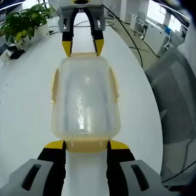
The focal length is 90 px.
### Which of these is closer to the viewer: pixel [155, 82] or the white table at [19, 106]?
white table at [19, 106]

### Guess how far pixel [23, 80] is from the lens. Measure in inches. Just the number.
9.5

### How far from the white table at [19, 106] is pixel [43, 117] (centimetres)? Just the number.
11.7

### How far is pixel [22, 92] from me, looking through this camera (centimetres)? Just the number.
21.9

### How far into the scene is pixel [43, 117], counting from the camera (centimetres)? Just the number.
19.4

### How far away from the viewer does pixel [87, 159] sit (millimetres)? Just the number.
161

